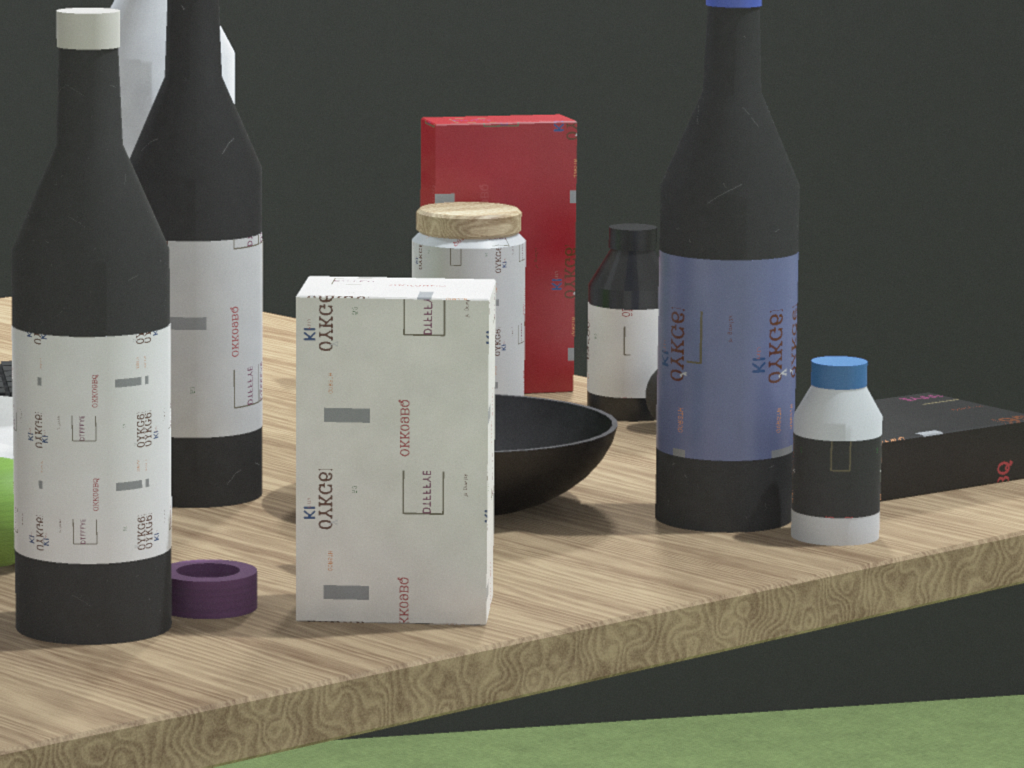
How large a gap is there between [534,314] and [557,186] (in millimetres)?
84

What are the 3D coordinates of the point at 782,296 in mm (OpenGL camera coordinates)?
(147, 47, -2153)

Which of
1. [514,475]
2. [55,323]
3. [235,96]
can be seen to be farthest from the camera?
[235,96]

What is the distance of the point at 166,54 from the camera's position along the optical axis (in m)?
2.199

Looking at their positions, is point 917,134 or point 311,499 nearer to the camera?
point 311,499

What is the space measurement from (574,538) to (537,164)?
1.475 ft

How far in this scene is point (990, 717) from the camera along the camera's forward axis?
16.518 feet

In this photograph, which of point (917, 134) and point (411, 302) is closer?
point (411, 302)

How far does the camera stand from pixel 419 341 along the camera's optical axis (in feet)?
6.324

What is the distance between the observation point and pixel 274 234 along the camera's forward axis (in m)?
4.764

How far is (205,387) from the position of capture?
220.1cm

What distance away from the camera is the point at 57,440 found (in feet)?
6.202

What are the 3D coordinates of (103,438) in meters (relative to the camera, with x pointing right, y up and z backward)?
(-0.194, -0.026, -1.889)

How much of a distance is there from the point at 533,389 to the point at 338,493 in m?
0.629

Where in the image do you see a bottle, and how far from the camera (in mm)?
(624, 324), 2462 mm

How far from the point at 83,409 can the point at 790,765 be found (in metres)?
3.006

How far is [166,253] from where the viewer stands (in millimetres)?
1903

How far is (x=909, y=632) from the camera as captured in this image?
5086 mm
